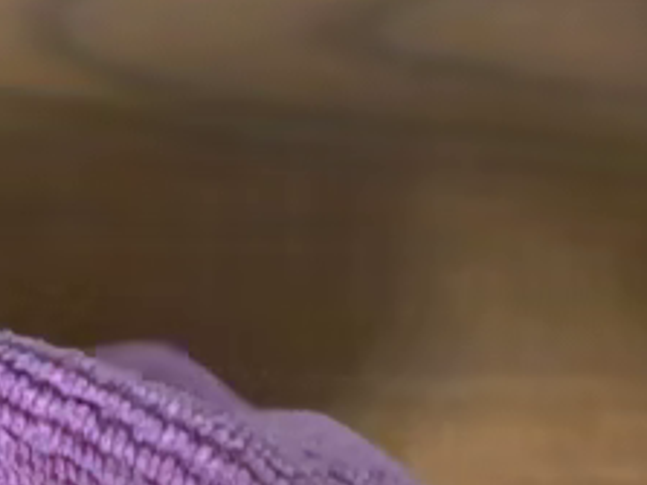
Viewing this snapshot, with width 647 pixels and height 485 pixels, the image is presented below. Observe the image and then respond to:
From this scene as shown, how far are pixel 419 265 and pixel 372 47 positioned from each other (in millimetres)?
79

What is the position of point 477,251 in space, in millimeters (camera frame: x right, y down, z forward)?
(49, 3, 305)

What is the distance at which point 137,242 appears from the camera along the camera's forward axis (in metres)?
0.30

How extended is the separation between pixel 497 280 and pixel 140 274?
0.11 meters

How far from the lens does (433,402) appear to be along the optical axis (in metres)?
0.29

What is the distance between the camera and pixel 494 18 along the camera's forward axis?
0.33 meters

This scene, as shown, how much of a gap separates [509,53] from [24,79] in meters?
0.17

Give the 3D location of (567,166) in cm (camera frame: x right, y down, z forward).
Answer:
(8.0, -2.5, 31.4)

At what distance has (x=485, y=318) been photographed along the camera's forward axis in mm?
298

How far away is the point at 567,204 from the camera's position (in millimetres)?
310

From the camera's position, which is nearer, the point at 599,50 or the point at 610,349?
the point at 610,349

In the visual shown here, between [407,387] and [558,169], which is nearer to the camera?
[407,387]

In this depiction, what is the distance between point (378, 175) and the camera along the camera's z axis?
1.023ft

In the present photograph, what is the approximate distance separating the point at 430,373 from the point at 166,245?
0.305ft

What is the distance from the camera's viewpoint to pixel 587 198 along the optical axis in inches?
12.25

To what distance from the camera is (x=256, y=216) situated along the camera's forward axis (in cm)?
30.7

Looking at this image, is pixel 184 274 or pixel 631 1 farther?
pixel 631 1

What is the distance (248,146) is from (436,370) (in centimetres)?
9.6

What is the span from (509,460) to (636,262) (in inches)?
2.99

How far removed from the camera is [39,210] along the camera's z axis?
1.003 feet

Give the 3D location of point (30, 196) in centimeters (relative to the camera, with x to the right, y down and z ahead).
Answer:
(-9.7, -1.5, 30.7)
